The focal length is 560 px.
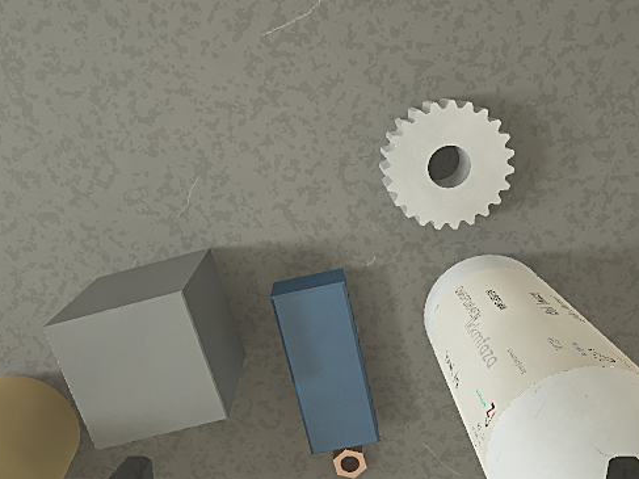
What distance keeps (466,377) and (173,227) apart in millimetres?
121

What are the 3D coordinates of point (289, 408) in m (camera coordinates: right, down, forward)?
(-0.013, 0.072, 0.241)

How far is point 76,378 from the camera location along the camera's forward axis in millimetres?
184

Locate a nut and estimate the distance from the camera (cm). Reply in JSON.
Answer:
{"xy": [349, 466], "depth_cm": 24.5}

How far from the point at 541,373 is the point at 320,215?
0.104m

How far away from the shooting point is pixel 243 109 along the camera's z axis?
207 millimetres

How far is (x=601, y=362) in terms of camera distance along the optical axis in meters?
0.139

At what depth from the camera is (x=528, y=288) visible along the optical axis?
0.187 meters

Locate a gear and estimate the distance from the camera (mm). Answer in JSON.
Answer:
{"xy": [470, 172], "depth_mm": 196}

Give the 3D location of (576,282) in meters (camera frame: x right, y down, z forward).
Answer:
(0.102, 0.017, 0.225)

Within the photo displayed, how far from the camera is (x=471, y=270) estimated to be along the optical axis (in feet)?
0.691

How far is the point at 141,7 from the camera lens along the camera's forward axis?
0.197 meters

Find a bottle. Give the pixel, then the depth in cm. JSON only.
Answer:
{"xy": [559, 407], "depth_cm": 12.7}

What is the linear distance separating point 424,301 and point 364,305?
0.024 meters

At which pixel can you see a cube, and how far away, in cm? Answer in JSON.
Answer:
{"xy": [150, 349], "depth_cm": 18.1}

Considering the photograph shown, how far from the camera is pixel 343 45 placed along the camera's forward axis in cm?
20.0

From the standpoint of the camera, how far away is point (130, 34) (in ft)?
0.654

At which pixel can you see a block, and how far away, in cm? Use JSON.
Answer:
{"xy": [326, 360], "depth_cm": 21.5}
